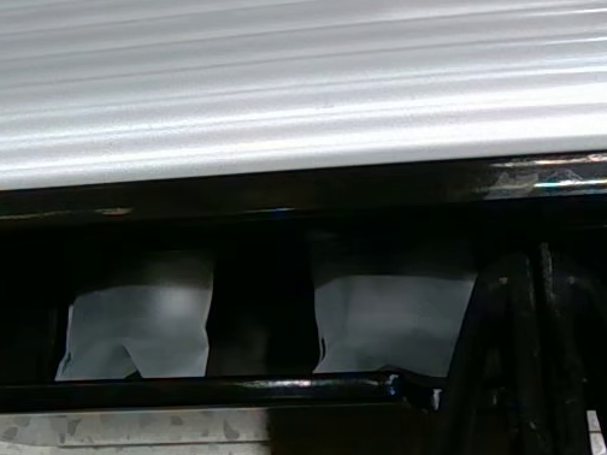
Relative to the camera, the surface at (117, 299) sits at a depth of 15.1 centimetres.
In camera coordinates, the surface at (160, 102) has a depth of 12.9 centimetres.
The direct distance between the surface at (117, 299) and the surface at (537, 36) works out to 8.7 centimetres.
Relative to the camera, the surface at (410, 159) sits at a depth of 11.2 centimetres.
From the lens, the surface at (110, 116) is about 13.0 centimetres away.
In the real scene, the surface at (507, 75) and the surface at (160, 102) are separated by 5.3 centimetres, point to point.
Looking through the camera, the surface at (507, 75) is about 11.3 centimetres away.
The surface at (110, 116) and the surface at (219, 31) are 2.1 centimetres apart.
